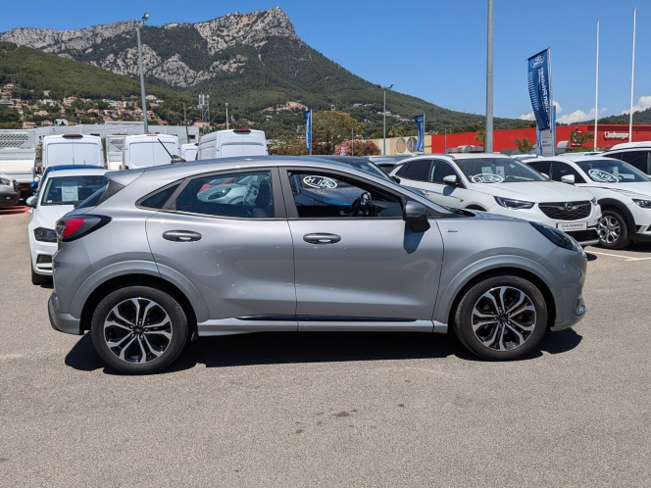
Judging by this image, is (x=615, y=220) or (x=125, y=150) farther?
(x=125, y=150)

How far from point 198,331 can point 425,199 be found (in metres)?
2.10

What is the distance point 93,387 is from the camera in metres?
4.59

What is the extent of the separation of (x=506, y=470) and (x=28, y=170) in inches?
990

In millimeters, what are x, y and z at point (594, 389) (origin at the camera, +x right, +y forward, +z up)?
(1905, 4434, -1031)

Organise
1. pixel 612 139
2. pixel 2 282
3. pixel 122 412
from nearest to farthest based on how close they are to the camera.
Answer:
pixel 122 412
pixel 2 282
pixel 612 139

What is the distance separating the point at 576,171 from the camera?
1185 centimetres

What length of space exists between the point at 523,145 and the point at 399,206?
60.8 meters

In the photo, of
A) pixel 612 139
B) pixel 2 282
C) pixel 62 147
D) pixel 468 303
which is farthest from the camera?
pixel 612 139

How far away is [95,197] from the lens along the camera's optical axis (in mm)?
4969

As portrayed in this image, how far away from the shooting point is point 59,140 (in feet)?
58.5

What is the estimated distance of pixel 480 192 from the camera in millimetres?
10109

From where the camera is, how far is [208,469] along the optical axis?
335 centimetres

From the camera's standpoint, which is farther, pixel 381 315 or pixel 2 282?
pixel 2 282

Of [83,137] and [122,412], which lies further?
[83,137]

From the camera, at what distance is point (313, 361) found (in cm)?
513

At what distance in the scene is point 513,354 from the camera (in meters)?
5.01

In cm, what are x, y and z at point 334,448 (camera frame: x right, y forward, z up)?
(5, 360, -118)

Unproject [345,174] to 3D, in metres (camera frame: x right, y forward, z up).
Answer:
(0.16, 4.89, 0.55)

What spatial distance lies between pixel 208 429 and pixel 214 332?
105 cm

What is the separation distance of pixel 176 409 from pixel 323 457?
1.20 meters

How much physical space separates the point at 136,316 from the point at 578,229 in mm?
7261

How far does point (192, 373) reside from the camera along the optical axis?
486 cm
